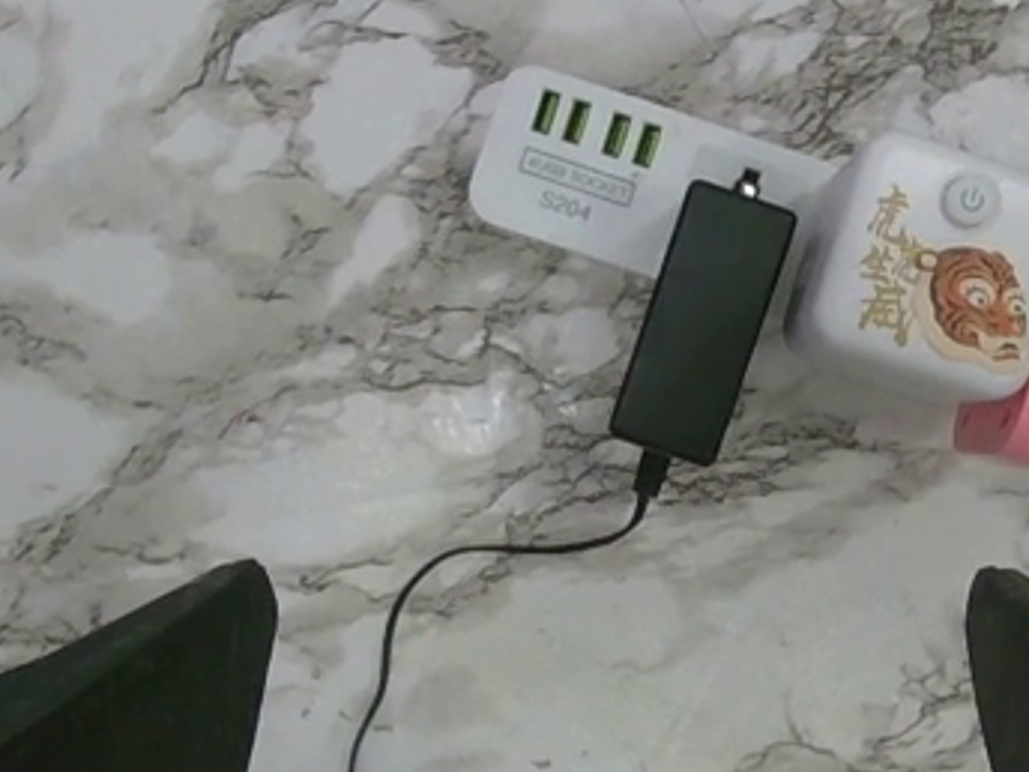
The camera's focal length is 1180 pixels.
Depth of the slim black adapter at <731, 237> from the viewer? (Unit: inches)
Measured from the camera, the slim black adapter at <731, 237> is 11.9 inches away.
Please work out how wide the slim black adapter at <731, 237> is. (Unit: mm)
For the slim black adapter at <731, 237>, the width is 29 millimetres.
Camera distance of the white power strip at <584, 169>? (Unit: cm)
The z-distance from the camera to the white power strip at <584, 169> is 34.6 centimetres.
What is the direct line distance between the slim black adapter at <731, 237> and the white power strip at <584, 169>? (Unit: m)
The 3D distance between the slim black adapter at <731, 237> and the white power strip at <584, 169> comes to 0.066 metres.
